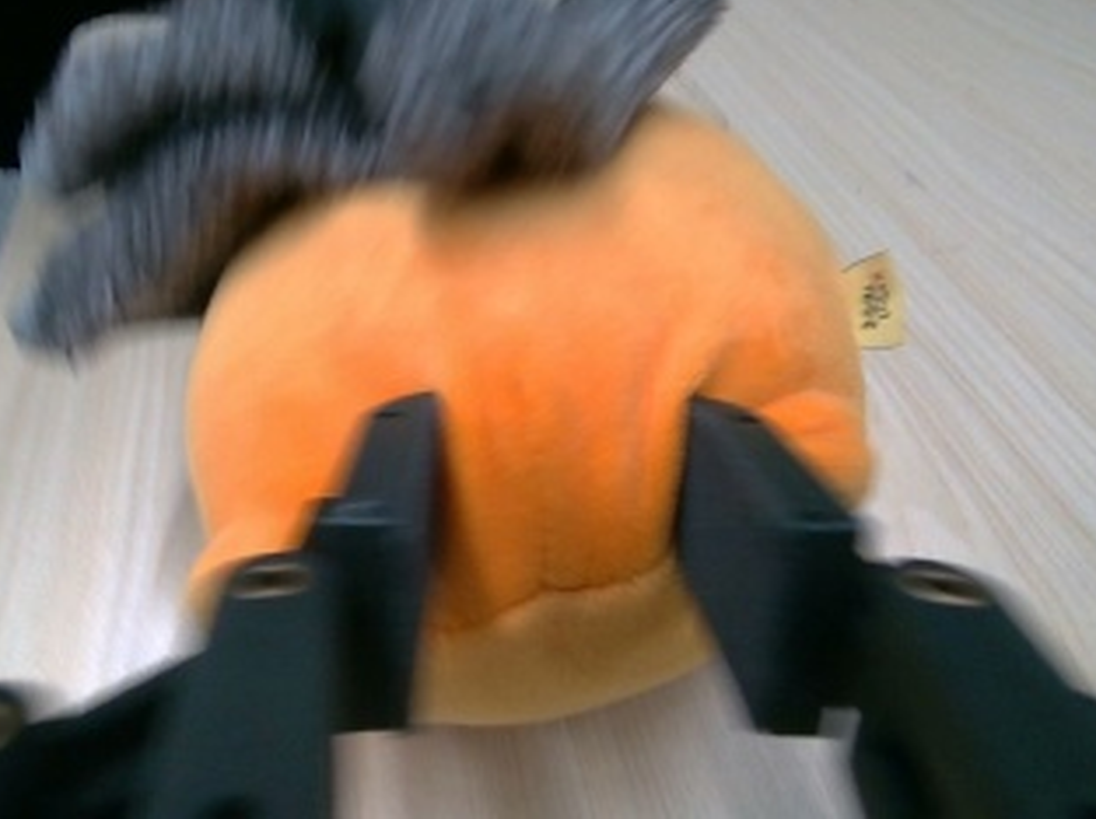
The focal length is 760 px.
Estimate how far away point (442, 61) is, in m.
0.095
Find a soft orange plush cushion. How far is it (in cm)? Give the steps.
Position in the image: (614, 292)
Edges: (451, 202), (590, 704)
Apparent size = √((590 - 451)² + (704 - 202)²) = 521 px
True size ≈ 7.2 cm
Depth = focal length · true size / apparent size = 760 · 7.2 / 521 = 10.5 cm
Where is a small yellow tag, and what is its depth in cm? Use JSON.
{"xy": [873, 285], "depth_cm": 25.5}
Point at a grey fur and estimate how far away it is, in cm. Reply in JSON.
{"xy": [512, 75], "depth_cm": 9.6}
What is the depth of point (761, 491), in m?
0.073
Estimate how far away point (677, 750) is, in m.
0.153
